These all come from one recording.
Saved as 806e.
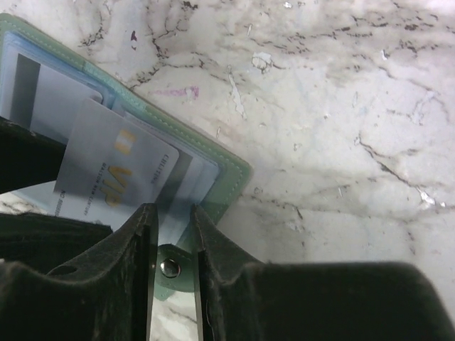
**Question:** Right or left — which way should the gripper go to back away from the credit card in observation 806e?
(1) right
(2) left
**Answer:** (1)

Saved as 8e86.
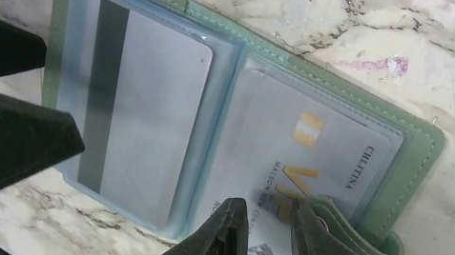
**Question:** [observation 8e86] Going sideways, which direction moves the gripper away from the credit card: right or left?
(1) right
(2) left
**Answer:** (2)

